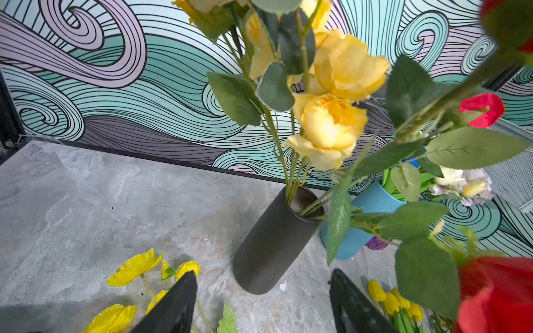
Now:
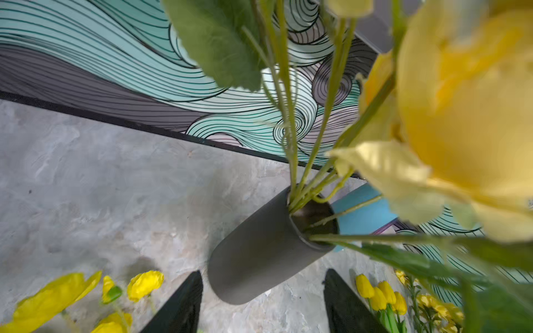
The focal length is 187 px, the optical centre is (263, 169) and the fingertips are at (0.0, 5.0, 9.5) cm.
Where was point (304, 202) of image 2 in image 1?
[293, 191]
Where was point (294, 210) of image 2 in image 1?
[288, 198]
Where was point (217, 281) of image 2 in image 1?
[240, 275]
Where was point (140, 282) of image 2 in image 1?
[185, 267]
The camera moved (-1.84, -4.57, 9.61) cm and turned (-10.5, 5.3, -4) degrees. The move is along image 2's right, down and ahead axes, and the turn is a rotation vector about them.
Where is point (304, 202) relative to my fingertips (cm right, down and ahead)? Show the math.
Match in image 1: (293, 191)
Lens distortion: small
Without the rotation = (293, 191) rotated by (10.5, -5.3, 4) degrees = (275, 158)
Parallax in y = 158 - 202 = -44 px
Pixels from centre = 158 - 169 = -11 px
Depth = (focal length × move down - pixels from centre × move ahead) / parallax = (187 × (-4.57) - (-11) × 9.61) / (-44) = (-854.59 - (-105.71)) / (-44) = -748.88 / (-44) = 17.0 cm
Right of the camera ≈ 3.7 cm
Down from the camera ≈ 2.8 cm
From the fingertips = (right, down, depth) - fingertips = (3.7, 2.8, 17.0) - (0.0, 5.0, 9.5) = (3.7, -2.2, 7.5) cm
Is that point where the fingertips would close? no
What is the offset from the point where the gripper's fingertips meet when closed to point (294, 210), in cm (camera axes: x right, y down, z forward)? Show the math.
Match in image 1: (288, 198)
Lens distortion: small
Without the rotation = (288, 198) rotated by (10.5, -5.3, 4) degrees = (269, 164)
Parallax in y = 164 - 210 = -46 px
Pixels from centre = 164 - 169 = -5 px
Depth = (focal length × move down - pixels from centre × move ahead) / parallax = (187 × (-4.57) - (-5) × 9.61) / (-46) = (-854.59 - (-48.05)) / (-46) = -806.54 / (-46) = 17.5 cm
Right of the camera ≈ 3.0 cm
Down from the camera ≈ 3.5 cm
From the fingertips = (right, down, depth) - fingertips = (3.0, 3.5, 17.5) - (0.0, 5.0, 9.5) = (3.0, -1.5, 8.0) cm
Is that point where the fingertips would close? no
